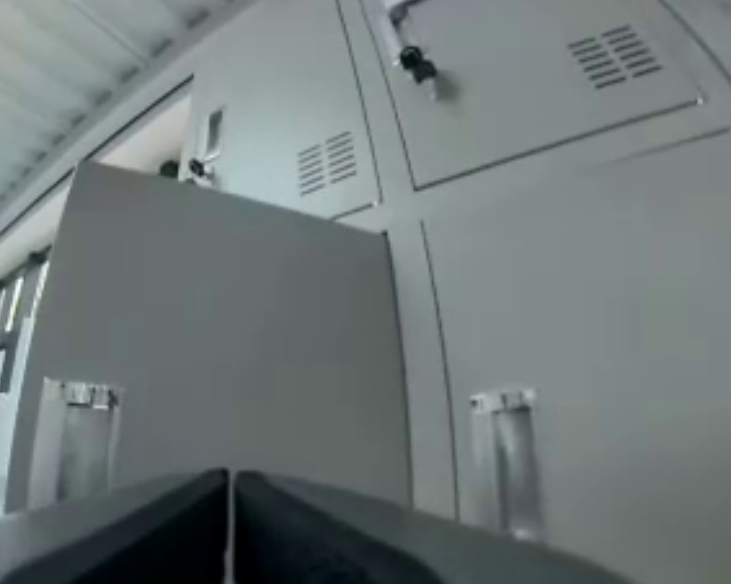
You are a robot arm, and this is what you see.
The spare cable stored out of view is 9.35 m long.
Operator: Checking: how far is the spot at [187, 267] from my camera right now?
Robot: 0.221 metres
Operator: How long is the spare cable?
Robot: The spare cable is 9.35 m long.
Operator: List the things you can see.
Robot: Grey cabinet doors, handles, vents, ceiling, gripper fingers
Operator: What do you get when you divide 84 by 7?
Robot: 12
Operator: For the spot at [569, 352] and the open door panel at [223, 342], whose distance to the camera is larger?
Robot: the spot at [569, 352]
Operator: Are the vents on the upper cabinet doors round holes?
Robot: No, they're narrow slots.
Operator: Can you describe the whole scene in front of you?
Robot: I'm looking up at a bank of grey cabinets with slotted vents and latches on the upper doors. One lower door on the left appears to be swung open, and a pale ridged ceiling shows at the top left. Dark gripper fingers are visible along the bottom edge.
